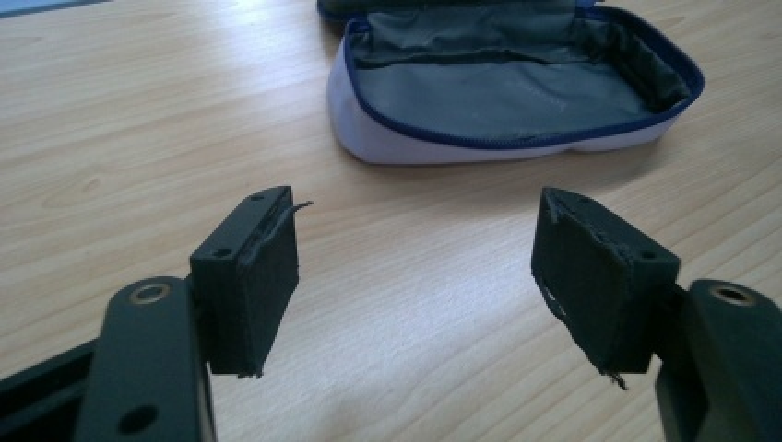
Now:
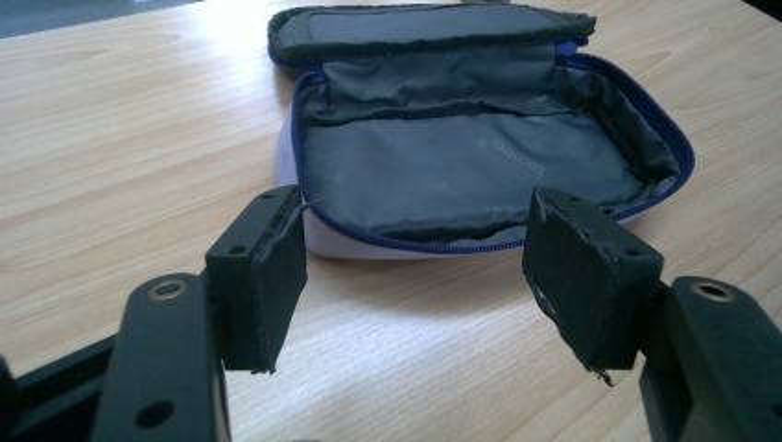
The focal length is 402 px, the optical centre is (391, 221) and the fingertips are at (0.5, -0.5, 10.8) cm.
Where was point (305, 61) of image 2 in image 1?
[351, 13]
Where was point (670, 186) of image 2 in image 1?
[679, 104]
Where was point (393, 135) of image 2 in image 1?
[430, 76]
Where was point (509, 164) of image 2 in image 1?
[534, 100]
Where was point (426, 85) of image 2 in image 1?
[458, 36]
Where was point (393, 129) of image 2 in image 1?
[429, 72]
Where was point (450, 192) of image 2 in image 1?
[481, 119]
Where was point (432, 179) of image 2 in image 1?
[465, 110]
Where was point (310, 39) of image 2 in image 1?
out of view
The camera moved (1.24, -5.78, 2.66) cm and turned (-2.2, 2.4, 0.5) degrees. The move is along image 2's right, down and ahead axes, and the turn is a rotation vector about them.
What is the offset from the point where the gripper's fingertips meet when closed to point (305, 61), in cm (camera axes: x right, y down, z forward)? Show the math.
In image 1: (351, 13)
Lens distortion: small
With the camera's turn undone = (351, 13) rotated by (2.2, -2.4, -0.5) degrees = (331, -8)
Disparity in y = -8 − 61 = -69 px
Pixels from centre = -8 − 221 = -229 px
Depth = (focal length × move down − pixels from centre × move ahead) ÷ disparity = (402 × (-5.78) − (-229) × 2.66) ÷ (-69) = (-2323.56 − (-609.14)) ÷ (-69) = -1714.42 ÷ (-69) = 24.8 cm
Right of the camera = (x − centre x) × depth ÷ focal length = (305 − 391) × 24.8 ÷ 402 = -5.3 cm
Down from the camera = (y − centre y) × depth ÷ focal length = (61 − 221) × 24.8 ÷ 402 = -9.9 cm
From the fingertips = (right, down, depth) − fingertips = (-5.3, -9.9, 24.8) − (0.5, -0.5, 10.8) = (-5.8, -9.4, 14.0) cm
Between the fingers? no
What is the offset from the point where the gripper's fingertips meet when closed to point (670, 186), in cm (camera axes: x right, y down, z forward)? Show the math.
In image 1: (679, 104)
Lens distortion: small
With the camera's turn undone = (679, 104) rotated by (2.2, -2.4, -0.5) degrees = (656, 88)
Disparity in y = 88 − 186 = -98 px
Pixels from centre = 88 − 221 = -133 px
Depth = (focal length × move down − pixels from centre × move ahead) ÷ disparity = (402 × (-5.78) − (-133) × 2.66) ÷ (-98) = (-2323.56 − (-353.78)) ÷ (-98) = -1969.78 ÷ (-98) = 20.1 cm
Right of the camera ≈ 14.1 cm
Down from the camera ≈ -1.7 cm
From the fingertips = (right, down, depth) − fingertips = (14.1, -1.7, 20.1) − (0.5, -0.5, 10.8) = (13.6, -1.2, 9.3) cm
Between the fingers? no
